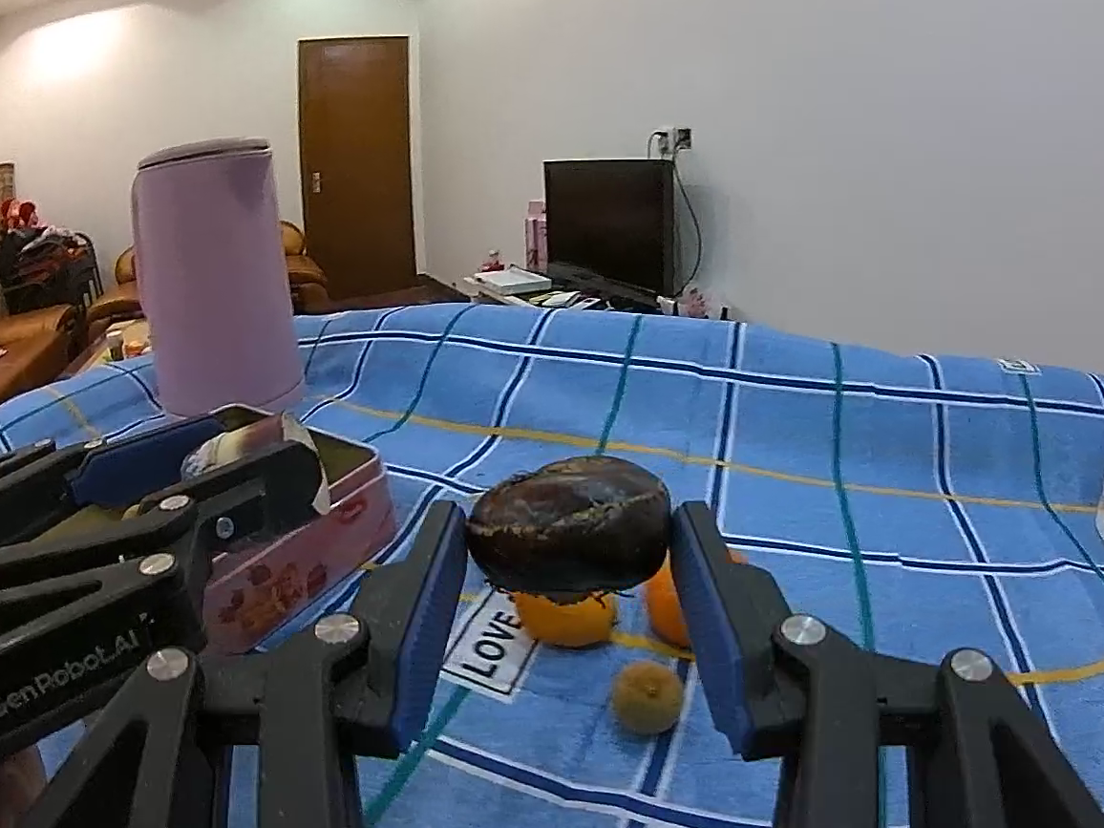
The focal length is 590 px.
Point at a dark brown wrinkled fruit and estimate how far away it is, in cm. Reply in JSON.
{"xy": [570, 520], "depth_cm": 10.6}
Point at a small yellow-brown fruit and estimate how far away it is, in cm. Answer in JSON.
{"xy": [647, 696], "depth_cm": 17.3}
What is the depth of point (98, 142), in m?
3.02
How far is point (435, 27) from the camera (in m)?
3.70
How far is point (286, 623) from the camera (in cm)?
22.7
